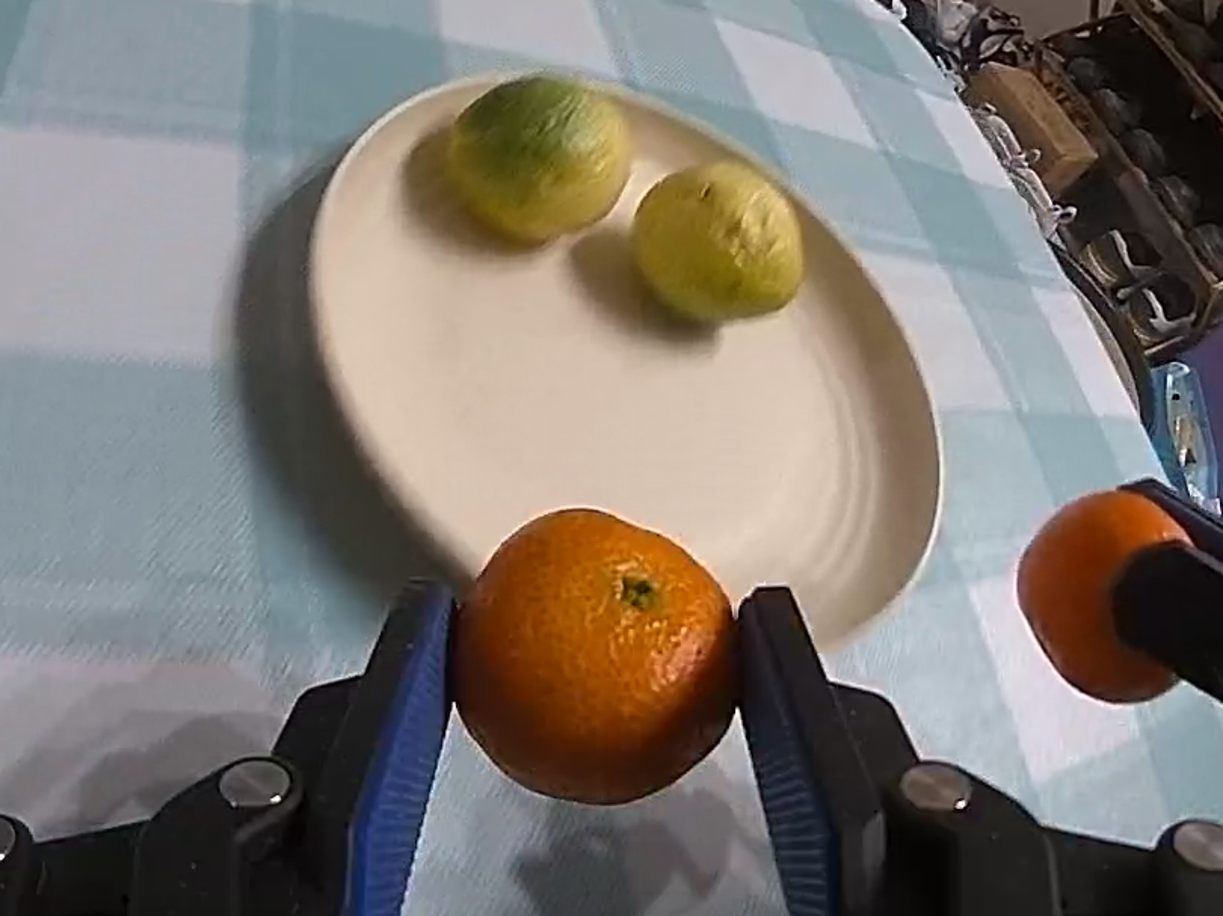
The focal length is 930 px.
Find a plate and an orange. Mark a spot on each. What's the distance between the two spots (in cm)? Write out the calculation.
Plate: pixel (508, 385), depth: about 27.9 cm
Orange: pixel (591, 637), depth: about 10.9 cm
Difference in the image plane: about 3.8 cm
Depth difference = 27.9 - 10.9 = 17.0 cm
Distance = sqrt(difference in the image plane^2 + depth difference^2) = sqrt(3.8^2 + 17.0^2) = 17.4 cm
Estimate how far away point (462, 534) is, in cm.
23.8
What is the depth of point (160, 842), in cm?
6.5
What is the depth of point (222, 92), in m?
0.30
